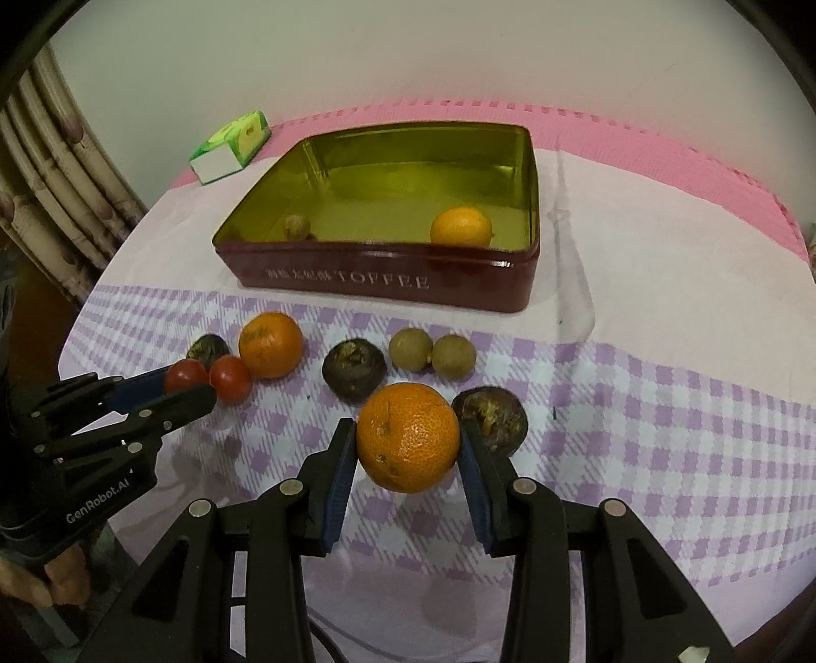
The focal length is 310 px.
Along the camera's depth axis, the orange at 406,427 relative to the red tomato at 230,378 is closer.
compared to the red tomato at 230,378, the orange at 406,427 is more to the right in this shot.
